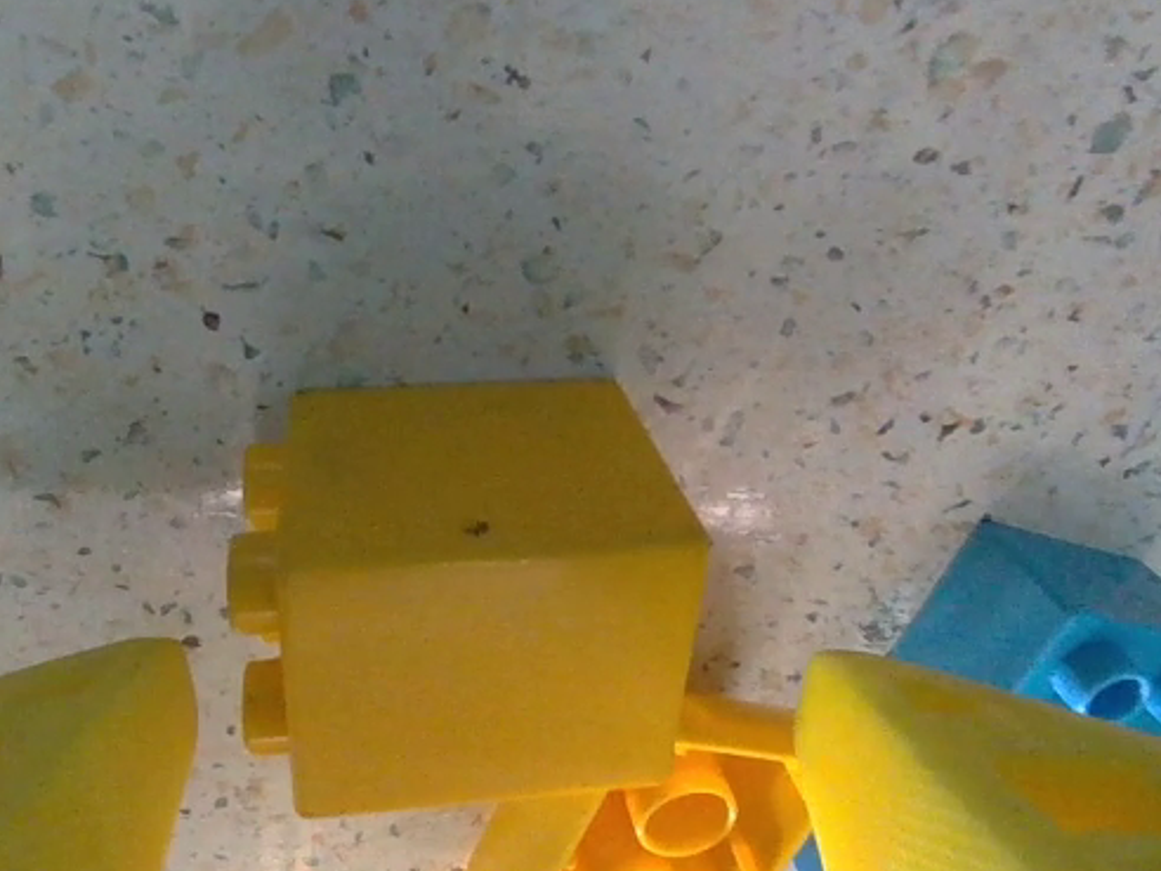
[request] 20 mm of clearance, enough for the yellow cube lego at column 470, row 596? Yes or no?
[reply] No
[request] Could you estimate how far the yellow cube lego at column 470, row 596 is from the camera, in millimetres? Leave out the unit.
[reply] 80
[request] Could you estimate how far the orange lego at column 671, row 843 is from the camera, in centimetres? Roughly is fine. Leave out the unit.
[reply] 12
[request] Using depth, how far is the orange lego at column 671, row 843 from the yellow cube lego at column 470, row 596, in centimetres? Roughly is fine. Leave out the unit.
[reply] 6
